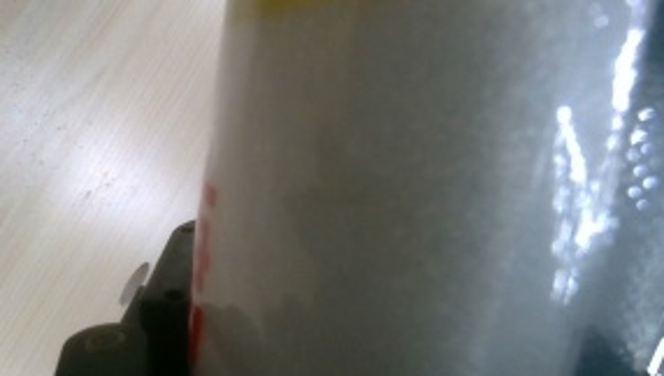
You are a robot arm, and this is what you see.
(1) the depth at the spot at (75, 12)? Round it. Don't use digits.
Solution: Twenty-two centimetres.
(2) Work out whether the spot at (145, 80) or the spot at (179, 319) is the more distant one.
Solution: The spot at (145, 80).
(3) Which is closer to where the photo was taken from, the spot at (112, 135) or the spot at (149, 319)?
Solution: The spot at (149, 319).
